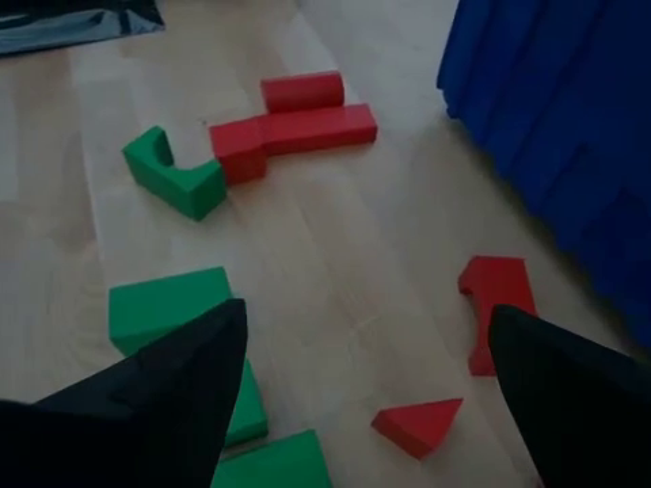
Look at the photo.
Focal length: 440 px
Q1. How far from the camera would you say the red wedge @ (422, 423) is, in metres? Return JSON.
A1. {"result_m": 0.201}

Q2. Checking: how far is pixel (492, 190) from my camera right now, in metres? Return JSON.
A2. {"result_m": 0.318}

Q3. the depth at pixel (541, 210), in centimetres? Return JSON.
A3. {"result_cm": 27.6}

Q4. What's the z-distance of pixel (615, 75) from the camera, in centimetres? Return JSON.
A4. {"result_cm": 20.1}

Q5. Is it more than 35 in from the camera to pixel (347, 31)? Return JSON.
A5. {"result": false}

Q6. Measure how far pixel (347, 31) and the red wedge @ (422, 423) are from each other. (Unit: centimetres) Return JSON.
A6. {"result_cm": 36.0}

